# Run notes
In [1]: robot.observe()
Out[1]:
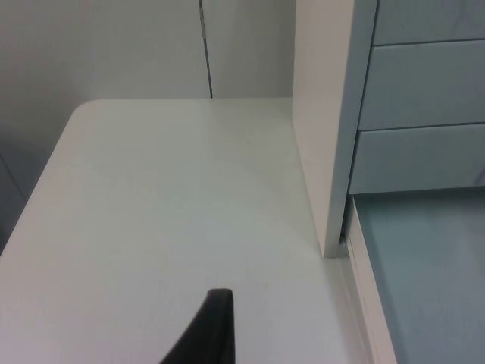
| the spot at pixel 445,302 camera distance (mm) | 456 |
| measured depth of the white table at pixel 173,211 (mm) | 568 |
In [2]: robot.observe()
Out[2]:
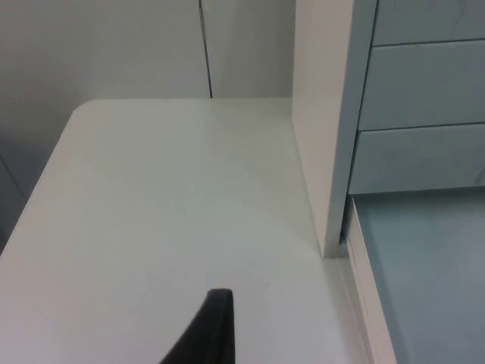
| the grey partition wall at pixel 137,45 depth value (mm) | 677 |
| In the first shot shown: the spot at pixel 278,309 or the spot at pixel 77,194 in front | spot at pixel 278,309 |
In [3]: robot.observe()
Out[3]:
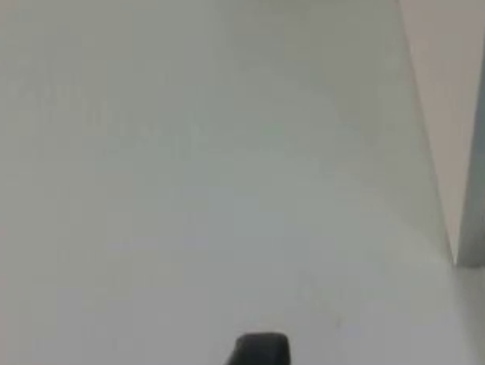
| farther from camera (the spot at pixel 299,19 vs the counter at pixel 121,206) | spot at pixel 299,19 |
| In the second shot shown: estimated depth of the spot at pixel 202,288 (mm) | 487 |
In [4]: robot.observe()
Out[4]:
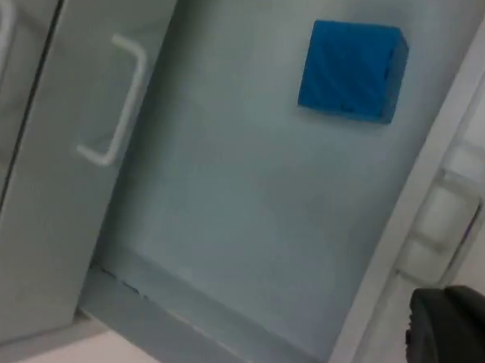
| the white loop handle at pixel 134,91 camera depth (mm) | 311 |
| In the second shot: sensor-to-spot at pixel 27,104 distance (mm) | 756 |
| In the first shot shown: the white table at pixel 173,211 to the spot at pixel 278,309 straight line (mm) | 183 |
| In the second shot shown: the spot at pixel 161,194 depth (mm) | 592 |
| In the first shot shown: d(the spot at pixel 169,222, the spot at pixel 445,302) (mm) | 312 |
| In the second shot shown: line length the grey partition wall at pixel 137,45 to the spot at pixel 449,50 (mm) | 468 |
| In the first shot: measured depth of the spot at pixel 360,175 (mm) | 424 |
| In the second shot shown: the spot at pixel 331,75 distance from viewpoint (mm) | 390 |
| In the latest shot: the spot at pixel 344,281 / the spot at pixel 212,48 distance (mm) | 201 |
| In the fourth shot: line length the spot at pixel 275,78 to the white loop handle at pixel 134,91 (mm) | 118 |
